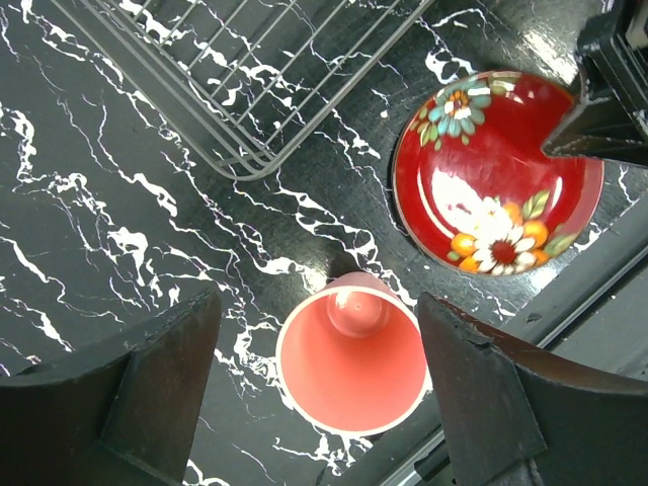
how far is the pink cup from the camera along each axis (x right, y down, z forward)? give three numbers in centimetres. Answer: [2.0, 9.0, 29.4]
